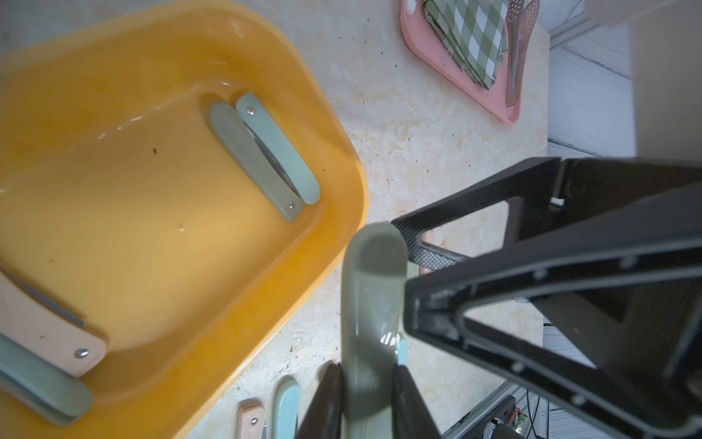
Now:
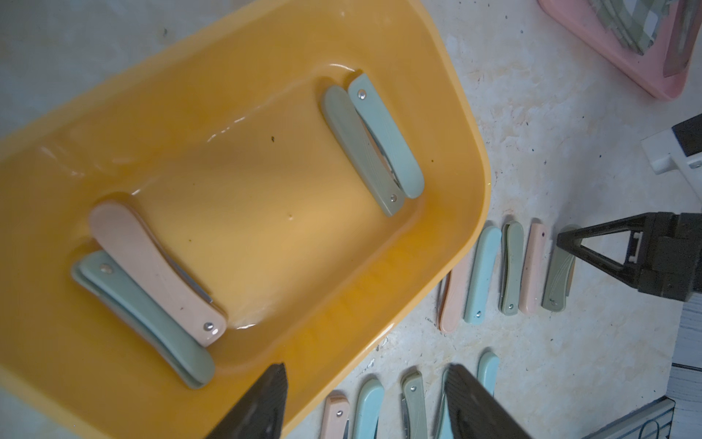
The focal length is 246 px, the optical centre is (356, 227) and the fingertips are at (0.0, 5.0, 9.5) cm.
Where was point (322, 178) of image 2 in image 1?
[216, 189]
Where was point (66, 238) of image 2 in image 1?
out of view
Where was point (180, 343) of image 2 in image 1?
[41, 377]
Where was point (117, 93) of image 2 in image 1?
out of view
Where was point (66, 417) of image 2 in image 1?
out of view
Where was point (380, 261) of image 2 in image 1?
[283, 263]
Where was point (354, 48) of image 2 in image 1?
[235, 67]
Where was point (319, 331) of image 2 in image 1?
[219, 339]
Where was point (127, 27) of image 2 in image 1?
out of view
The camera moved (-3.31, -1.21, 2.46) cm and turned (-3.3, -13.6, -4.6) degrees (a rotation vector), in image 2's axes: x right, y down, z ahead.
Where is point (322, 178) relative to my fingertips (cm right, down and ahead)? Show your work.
Match in image 1: (216, 189)
Lens distortion: small
With the camera's turn undone = (216, 189) rotated by (3.3, 13.6, 4.6) degrees = (288, 171)
Disparity in x = 288 - 322 = -34 px
Pixels from centre = 288 - 356 = -68 px
Depth = (focal length * move right - pixels from centre * move ahead) / disparity = (246 * (-3.31) - (-68) * 2.46) / (-34) = (-814.26 - (-167.28)) / (-34) = -646.98 / (-34) = 19.0 cm
Right of the camera ~ -2.6 cm
Down from the camera ~ -3.5 cm
From the fingertips = (right, down, depth) - fingertips = (-2.6, -3.5, 19.0) - (0.0, 5.0, 9.5) = (-2.6, -8.5, 9.5) cm
Between the fingers? no
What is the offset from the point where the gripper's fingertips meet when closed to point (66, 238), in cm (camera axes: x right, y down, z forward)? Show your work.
Match in image 1: out of view, so can't triangulate
Depth ~ 12.7 cm
Right of the camera = (x - centre x) * depth / focal length = (66 - 356) * 12.7 / 246 = -15.0 cm
Down from the camera = (y - centre y) * depth / focal length = (238 - 227) * 12.7 / 246 = 0.6 cm
From the fingertips = (right, down, depth) - fingertips = (-15.0, 0.6, 12.7) - (0.0, 5.0, 9.5) = (-15.0, -4.4, 3.2) cm
Between the fingers? no
